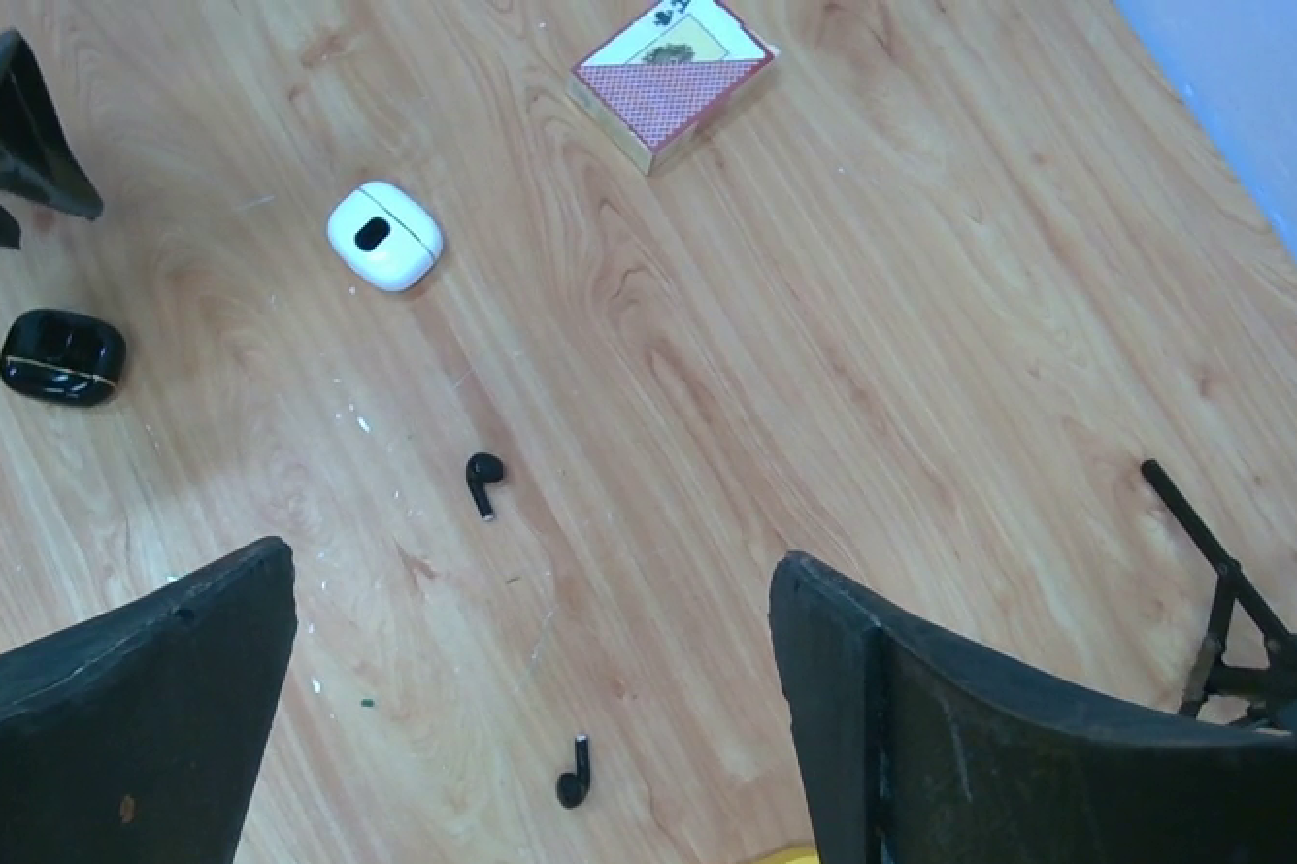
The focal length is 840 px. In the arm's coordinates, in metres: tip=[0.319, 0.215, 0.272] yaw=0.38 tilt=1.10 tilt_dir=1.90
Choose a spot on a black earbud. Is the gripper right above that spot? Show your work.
Black earbud: at (484, 470)
Going straight down, the gripper lands at: (506, 613)
Gap right in the image ≈ -0.012 m
Gap up in the image ≈ 0.068 m
Image right, in the arm's axes = (cos(yaw), sin(yaw)) = (cos(0.38), sin(0.38)) = (0.929, 0.371)
Image up, in the arm's axes = (-sin(yaw), cos(yaw)) = (-0.371, 0.929)
Move = gap right × image right + gap up × image up = -0.012 × (0.929, 0.371) + 0.068 × (-0.371, 0.929) = (-0.036, 0.059) m
Goal = tip + move = (0.319, 0.215) + (-0.036, 0.059) = (0.283, 0.274) m
Length of the move = √((-0.036)² + 0.059²) = 0.069 m
Lined up (within 0.02 m)? 0.069 ≥ 0.02, so no
